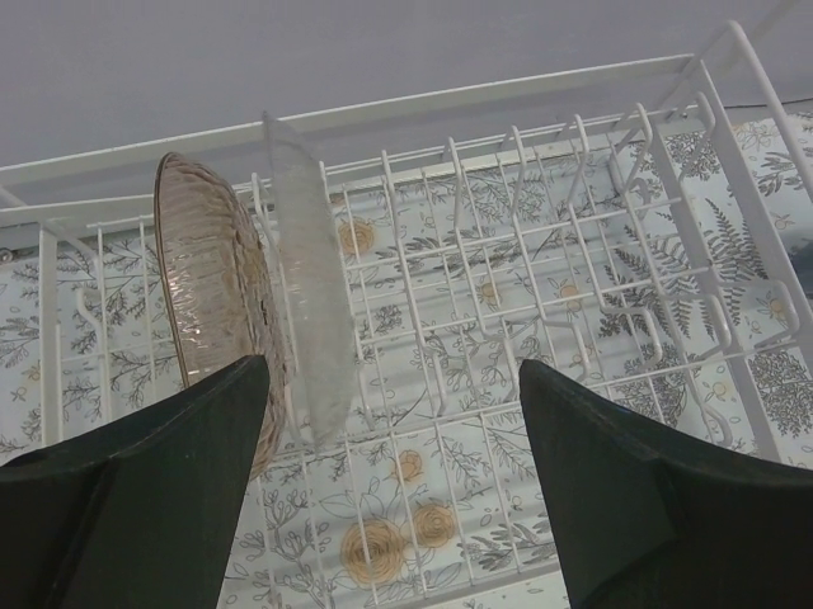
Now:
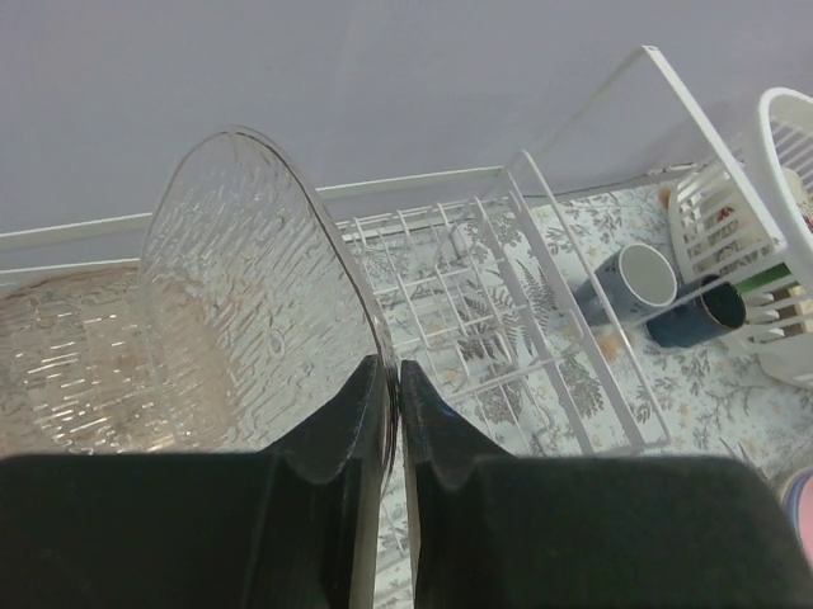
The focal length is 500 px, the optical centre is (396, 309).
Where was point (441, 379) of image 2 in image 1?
[568, 359]
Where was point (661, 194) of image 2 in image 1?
out of view
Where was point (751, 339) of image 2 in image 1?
out of view
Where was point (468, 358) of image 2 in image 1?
[611, 333]
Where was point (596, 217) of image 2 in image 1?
out of view
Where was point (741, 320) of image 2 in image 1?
out of view
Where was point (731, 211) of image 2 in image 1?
out of view
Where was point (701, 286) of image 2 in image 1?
out of view
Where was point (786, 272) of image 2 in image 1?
out of view
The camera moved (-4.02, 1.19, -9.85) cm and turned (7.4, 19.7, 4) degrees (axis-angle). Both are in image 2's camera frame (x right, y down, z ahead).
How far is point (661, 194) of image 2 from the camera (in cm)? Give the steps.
Same point in image 1: out of view, so can't triangulate
Depth by eye: about 68.3 cm
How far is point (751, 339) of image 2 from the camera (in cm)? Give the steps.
Same point in image 1: out of view, so can't triangulate
Depth by eye: about 57.7 cm
